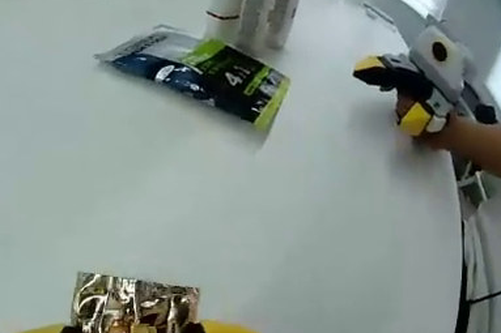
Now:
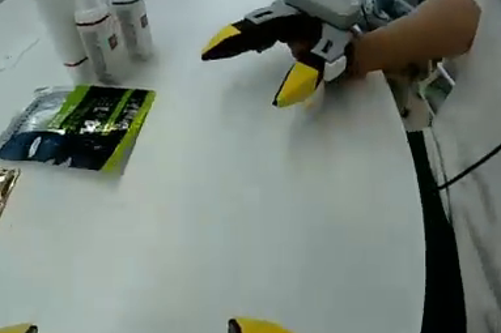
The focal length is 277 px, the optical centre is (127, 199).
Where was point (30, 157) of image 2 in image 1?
[159, 80]
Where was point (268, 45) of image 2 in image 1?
[390, 87]
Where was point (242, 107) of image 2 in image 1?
[360, 129]
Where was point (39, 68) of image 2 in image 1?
[161, 9]
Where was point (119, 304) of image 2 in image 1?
[257, 271]
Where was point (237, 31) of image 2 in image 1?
[381, 65]
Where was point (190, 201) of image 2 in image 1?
[325, 189]
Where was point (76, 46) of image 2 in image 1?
[232, 1]
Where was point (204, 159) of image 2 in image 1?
[335, 158]
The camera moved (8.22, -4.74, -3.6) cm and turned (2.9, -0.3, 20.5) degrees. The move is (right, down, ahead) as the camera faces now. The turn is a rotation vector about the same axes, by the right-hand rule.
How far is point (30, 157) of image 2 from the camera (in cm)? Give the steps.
Same point in image 1: (159, 80)
Lens distortion: too large to triangulate
Estimated depth ≈ 24.1 cm
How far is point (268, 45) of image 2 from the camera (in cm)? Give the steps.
Same point in image 1: (390, 87)
Lens distortion: too large to triangulate
Estimated depth ≈ 21.5 cm
